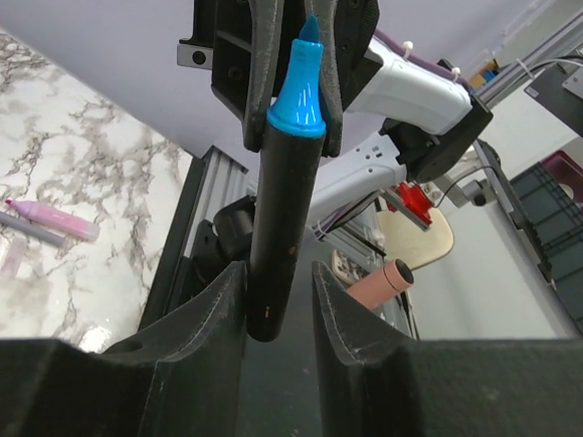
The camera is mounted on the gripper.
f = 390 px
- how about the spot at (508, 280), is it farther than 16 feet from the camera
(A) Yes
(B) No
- (B)
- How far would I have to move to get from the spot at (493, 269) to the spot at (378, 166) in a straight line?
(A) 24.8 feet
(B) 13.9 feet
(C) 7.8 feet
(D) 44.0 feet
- (C)
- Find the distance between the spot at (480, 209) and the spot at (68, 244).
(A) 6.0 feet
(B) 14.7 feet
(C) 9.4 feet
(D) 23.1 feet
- (C)
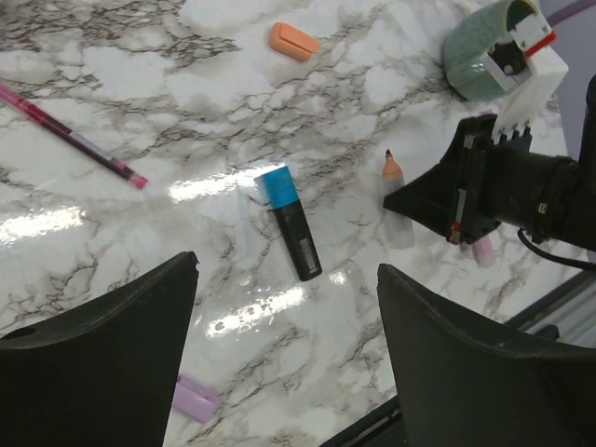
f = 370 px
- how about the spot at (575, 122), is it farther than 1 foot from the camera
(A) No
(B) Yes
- (B)
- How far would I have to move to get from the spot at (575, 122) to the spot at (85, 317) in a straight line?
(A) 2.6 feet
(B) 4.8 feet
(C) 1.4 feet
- (A)
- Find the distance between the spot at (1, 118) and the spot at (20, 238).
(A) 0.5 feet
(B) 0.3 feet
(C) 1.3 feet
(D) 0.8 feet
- (B)
